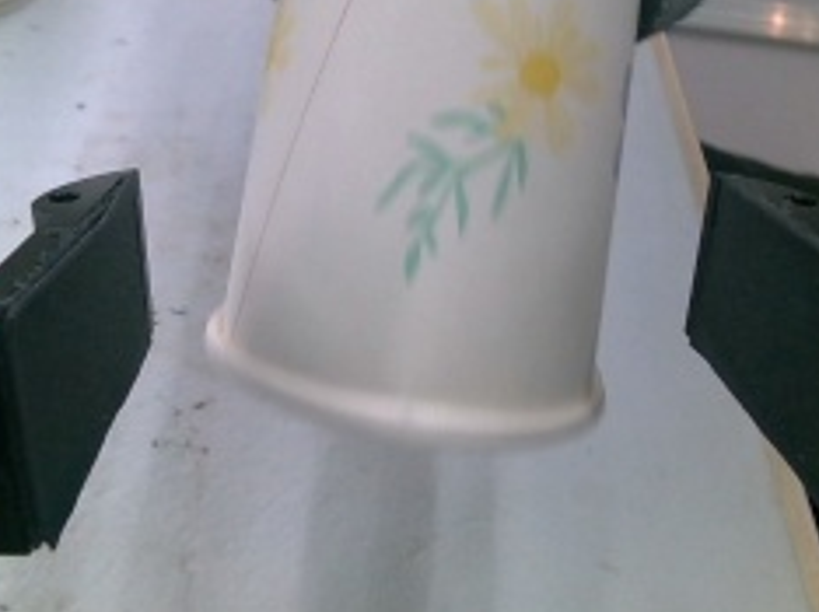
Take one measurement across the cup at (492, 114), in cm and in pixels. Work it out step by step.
Actual size ≈ 5.1 cm
Opposite edges: (262, 88), (623, 130)
Apparent size = √((623 − 262)² + (130 − 88)²) = 363 px
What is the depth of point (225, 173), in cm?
23.7
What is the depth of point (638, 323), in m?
0.21
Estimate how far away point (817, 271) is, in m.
0.08
